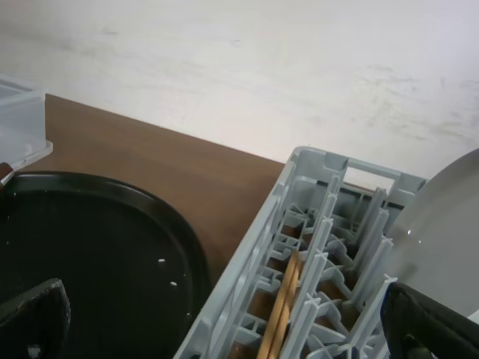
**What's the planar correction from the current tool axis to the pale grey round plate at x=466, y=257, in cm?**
The alignment correction needed for the pale grey round plate at x=466, y=257 in the gripper's own frame is 19.5 cm to the right and 9.2 cm down.

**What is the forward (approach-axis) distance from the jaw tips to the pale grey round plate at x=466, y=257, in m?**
Roughly 0.136 m.

